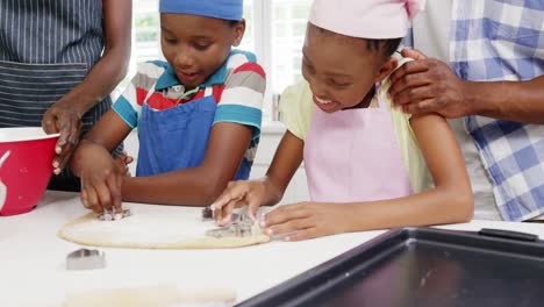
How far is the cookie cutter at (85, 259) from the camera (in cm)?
81.7
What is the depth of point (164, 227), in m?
0.989
